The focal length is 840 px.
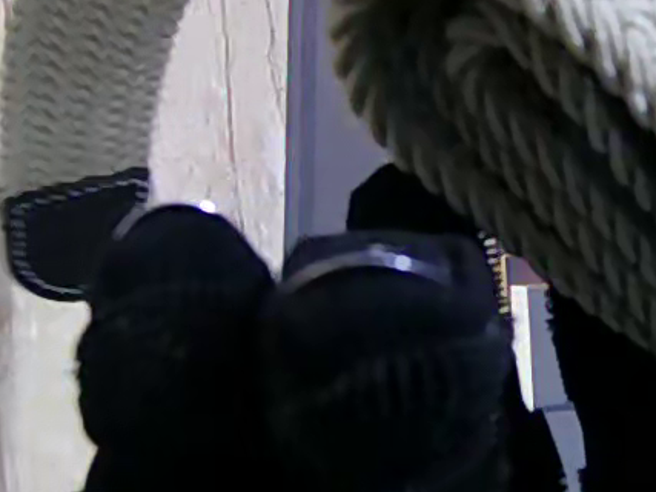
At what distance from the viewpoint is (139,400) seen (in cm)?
8.2

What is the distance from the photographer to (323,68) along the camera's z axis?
1.790 ft

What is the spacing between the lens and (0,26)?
356mm

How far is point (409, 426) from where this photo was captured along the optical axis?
0.07 meters

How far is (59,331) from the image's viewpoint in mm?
359

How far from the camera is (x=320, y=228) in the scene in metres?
0.51

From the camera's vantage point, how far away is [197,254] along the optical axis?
0.283ft

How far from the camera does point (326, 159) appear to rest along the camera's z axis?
523 millimetres
